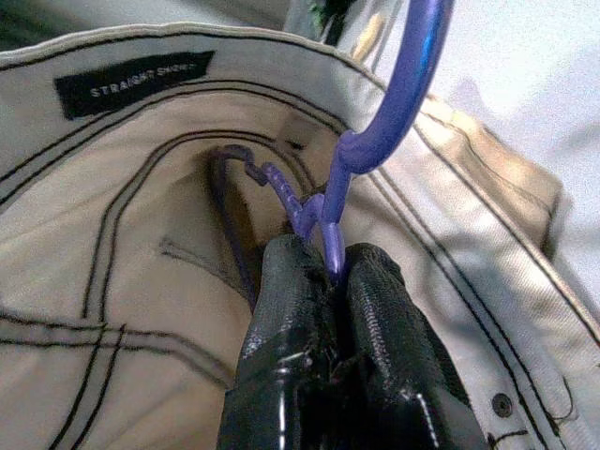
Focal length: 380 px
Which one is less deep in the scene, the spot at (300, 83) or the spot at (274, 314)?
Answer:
the spot at (274, 314)
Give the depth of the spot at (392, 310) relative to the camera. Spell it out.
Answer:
seven centimetres
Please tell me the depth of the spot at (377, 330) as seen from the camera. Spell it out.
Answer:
six centimetres
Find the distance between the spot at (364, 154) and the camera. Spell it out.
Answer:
seven centimetres
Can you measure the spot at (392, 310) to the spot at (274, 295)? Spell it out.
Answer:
two centimetres
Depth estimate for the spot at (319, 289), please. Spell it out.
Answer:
seven centimetres
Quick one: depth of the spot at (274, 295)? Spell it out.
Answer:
seven centimetres
